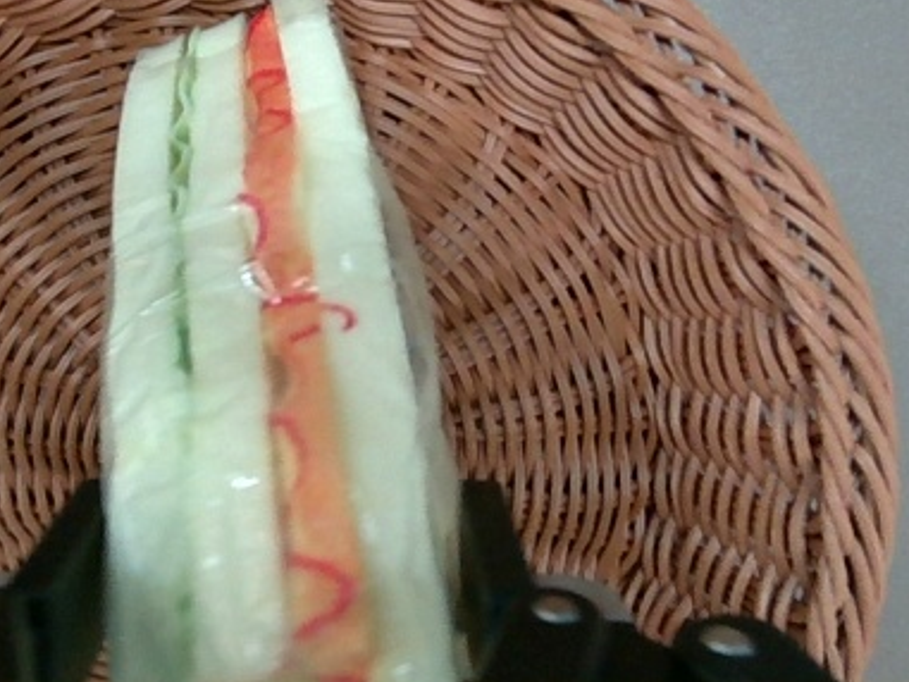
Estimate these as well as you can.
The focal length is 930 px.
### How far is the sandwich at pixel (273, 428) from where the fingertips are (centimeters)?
About 3.6 centimeters straight-line.

